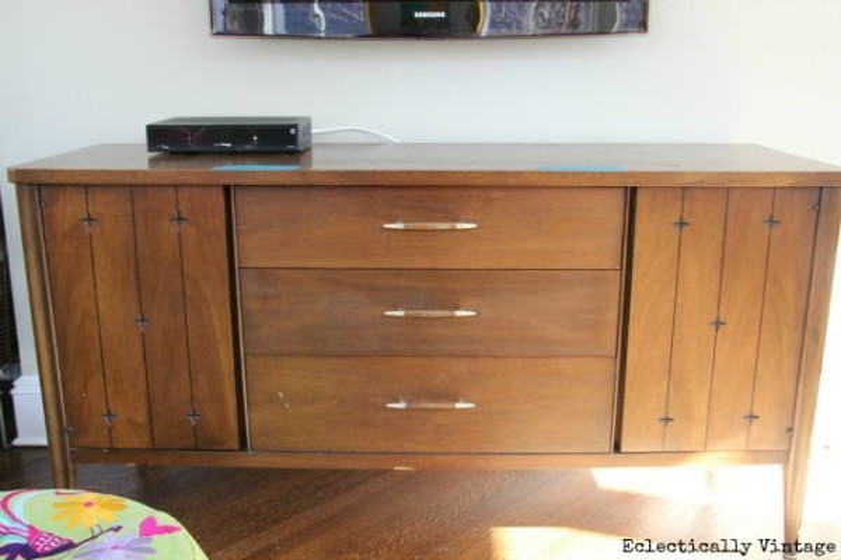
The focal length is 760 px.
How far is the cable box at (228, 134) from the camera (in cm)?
155.0
